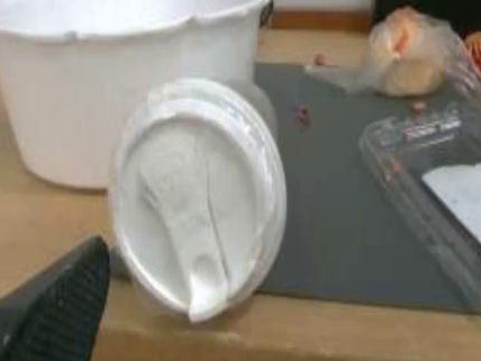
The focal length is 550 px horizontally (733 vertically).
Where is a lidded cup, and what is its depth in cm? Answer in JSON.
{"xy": [198, 197], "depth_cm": 25.5}
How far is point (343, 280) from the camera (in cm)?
30.3
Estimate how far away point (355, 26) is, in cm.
82.5
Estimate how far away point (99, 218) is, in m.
0.372
